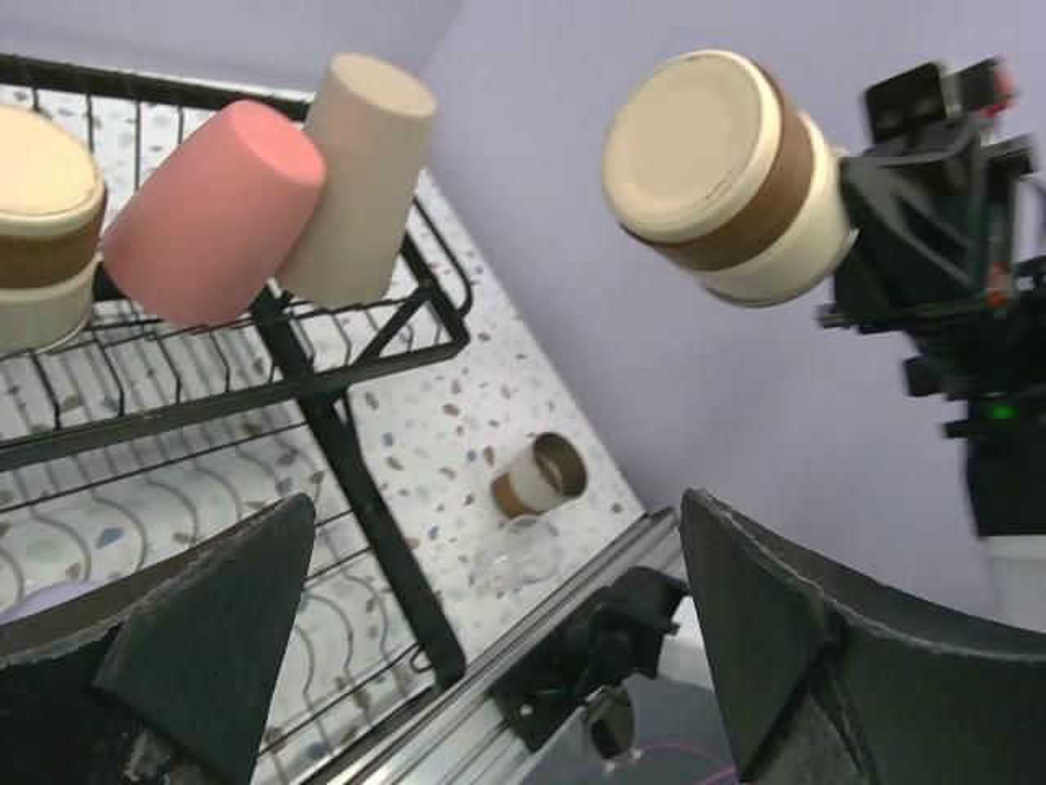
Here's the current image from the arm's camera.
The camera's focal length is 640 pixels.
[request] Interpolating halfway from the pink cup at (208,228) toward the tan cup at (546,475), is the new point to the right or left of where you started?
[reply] Right.
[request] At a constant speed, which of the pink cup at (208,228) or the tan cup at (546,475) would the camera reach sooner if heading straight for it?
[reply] The pink cup.
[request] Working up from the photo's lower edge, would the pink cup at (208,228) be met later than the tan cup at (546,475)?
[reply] Yes.
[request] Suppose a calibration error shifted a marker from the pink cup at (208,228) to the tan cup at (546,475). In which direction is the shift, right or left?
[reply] Right.
